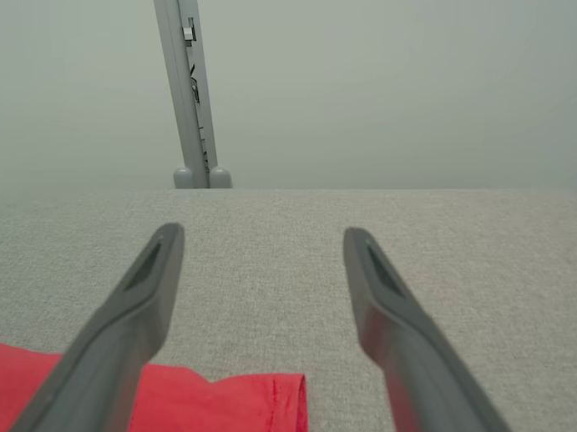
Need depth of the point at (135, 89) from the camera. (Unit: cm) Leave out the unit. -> 68.3
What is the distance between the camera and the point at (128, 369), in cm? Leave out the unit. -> 7.0
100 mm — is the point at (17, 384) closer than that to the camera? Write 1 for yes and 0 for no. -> 0
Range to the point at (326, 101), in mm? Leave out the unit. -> 675
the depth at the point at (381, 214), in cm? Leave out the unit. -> 39.6
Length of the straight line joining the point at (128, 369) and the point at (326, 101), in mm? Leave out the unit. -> 648
